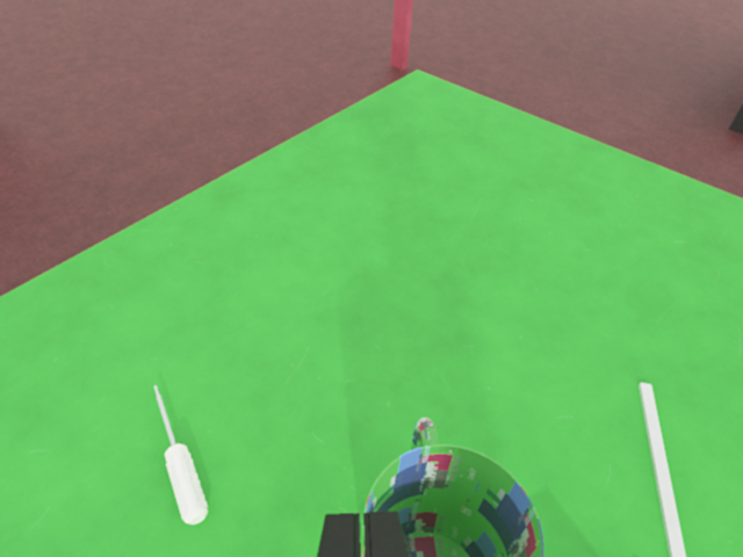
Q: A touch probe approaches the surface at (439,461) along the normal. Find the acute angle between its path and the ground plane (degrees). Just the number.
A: 1
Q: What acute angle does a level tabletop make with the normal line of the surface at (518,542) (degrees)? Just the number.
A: 2
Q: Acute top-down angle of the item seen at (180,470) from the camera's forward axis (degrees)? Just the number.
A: 31
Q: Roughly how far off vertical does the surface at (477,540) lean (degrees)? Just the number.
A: 6
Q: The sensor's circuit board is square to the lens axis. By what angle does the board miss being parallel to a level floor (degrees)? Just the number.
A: 44
